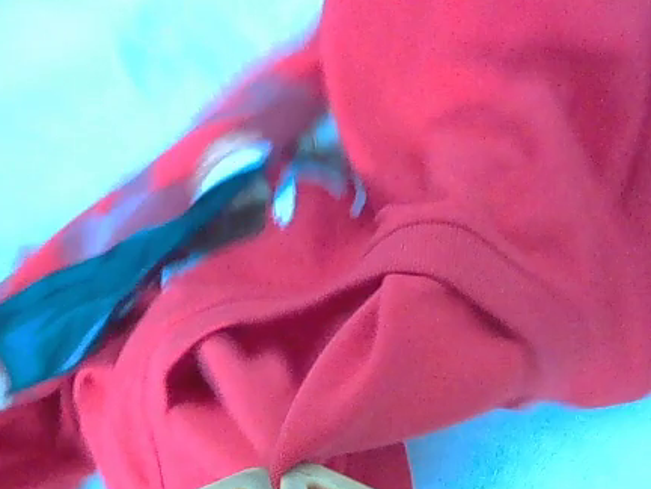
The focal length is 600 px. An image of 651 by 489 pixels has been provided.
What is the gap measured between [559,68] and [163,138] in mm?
248

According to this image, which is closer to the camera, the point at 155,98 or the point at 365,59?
the point at 365,59

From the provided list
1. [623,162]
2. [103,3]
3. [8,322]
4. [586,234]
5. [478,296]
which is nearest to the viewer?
[478,296]

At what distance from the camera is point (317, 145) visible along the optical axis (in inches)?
9.83

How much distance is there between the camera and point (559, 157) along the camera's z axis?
0.590ft

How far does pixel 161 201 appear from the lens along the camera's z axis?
9.30 inches

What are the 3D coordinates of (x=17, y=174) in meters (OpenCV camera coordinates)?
(-0.255, -0.058, 0.474)

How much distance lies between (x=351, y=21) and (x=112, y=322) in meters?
0.15

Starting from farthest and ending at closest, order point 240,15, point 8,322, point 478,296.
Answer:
point 240,15 > point 8,322 > point 478,296

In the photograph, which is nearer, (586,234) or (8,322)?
(586,234)

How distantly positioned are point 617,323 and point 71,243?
0.652 ft

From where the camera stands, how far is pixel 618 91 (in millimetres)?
193

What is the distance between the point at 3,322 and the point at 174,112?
182mm

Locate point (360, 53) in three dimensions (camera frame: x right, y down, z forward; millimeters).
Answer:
(12, -66, 211)

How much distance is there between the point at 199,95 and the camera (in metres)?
0.35

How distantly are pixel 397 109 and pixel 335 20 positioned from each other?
39 mm

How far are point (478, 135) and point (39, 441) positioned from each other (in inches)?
10.11

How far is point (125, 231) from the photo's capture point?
235 millimetres

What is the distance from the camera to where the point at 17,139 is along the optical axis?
0.48m

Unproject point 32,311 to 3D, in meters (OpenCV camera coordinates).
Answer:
(-0.118, 0.027, 0.229)

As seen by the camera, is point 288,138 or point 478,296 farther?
point 288,138

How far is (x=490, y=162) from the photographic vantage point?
18.2cm

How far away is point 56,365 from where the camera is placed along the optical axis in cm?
23.4
